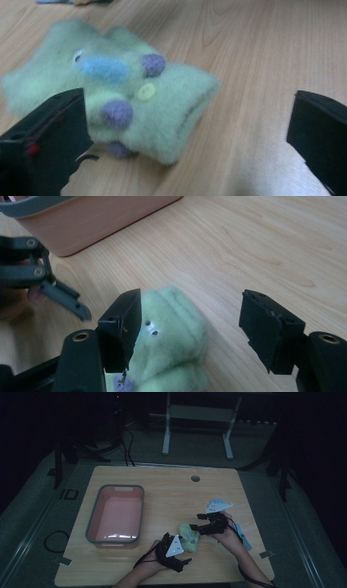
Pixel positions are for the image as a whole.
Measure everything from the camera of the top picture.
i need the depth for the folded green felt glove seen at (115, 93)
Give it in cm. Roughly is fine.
13 cm
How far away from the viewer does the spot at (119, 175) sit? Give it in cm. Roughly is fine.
14 cm
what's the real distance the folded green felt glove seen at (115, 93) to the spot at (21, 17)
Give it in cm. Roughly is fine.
21 cm
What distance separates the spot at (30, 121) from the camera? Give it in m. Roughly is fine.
0.07 m
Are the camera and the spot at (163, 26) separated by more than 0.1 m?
Yes
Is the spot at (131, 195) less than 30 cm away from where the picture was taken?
Yes
